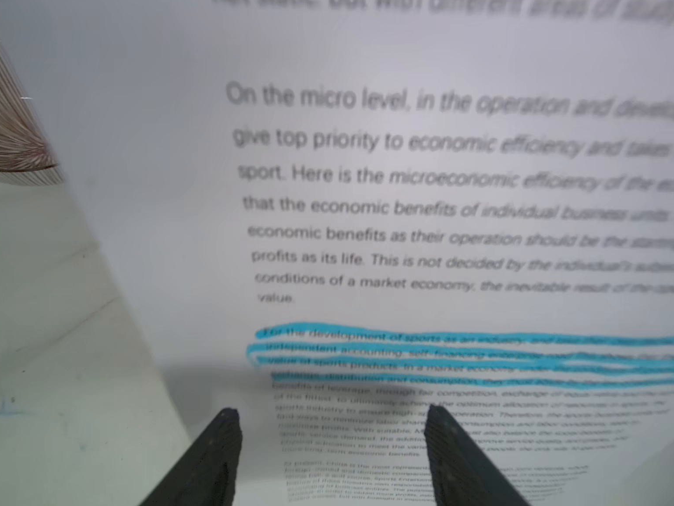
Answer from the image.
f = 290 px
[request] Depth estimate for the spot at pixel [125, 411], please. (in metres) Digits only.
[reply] 0.20
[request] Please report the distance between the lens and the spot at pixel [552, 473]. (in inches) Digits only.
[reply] 6
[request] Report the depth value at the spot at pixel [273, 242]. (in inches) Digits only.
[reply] 3
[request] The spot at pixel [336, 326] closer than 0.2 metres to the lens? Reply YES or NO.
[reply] YES
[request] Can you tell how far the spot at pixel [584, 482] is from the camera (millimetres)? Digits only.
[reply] 145
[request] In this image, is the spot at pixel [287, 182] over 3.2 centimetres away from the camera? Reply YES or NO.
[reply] YES
